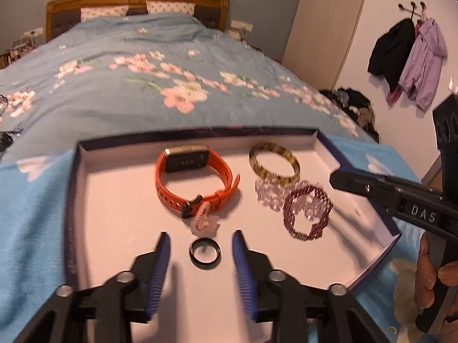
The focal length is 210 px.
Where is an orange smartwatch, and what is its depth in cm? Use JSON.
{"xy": [180, 159], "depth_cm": 18.3}
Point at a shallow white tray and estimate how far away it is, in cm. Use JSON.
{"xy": [201, 330], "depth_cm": 10.8}
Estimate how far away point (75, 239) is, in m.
0.118
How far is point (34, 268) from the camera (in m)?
0.106
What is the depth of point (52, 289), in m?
0.102
